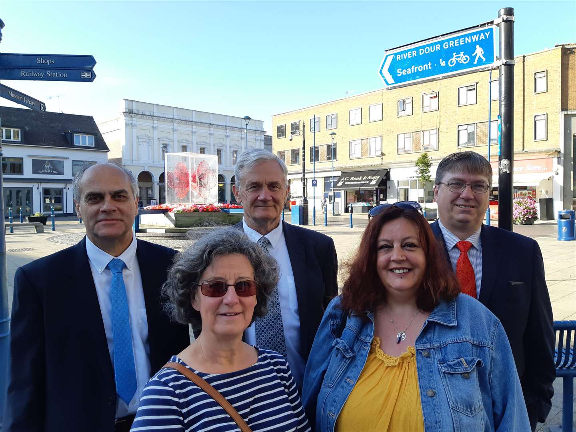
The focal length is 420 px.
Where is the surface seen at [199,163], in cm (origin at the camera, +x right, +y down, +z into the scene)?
(-486, -287, 2269)

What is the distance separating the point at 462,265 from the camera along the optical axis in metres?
2.50

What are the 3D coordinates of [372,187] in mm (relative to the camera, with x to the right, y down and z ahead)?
(7617, -2623, 37594)

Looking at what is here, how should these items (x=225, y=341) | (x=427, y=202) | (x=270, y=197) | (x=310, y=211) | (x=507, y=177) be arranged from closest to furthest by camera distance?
(x=225, y=341) → (x=270, y=197) → (x=507, y=177) → (x=427, y=202) → (x=310, y=211)

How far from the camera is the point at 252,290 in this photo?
6.38ft

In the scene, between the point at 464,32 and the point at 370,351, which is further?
the point at 464,32

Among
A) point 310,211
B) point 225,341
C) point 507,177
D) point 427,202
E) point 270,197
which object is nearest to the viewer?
point 225,341

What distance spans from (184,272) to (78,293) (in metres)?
0.69

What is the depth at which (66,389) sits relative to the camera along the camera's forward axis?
6.88ft

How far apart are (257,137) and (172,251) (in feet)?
189

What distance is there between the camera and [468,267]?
2490 millimetres

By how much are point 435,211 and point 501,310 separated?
26860 millimetres

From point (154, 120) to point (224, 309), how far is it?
167 feet

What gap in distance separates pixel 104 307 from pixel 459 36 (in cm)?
348

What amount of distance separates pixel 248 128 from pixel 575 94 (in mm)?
40492

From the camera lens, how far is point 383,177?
37625 mm

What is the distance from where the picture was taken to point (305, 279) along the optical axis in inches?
105

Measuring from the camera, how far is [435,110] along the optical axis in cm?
3484

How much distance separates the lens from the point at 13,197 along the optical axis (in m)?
38.3

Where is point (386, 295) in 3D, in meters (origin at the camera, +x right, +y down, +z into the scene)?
(0.52, 0.42, 2.19)

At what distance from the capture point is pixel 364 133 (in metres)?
40.1

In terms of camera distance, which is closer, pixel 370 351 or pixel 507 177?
pixel 370 351

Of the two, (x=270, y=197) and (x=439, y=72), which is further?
(x=439, y=72)
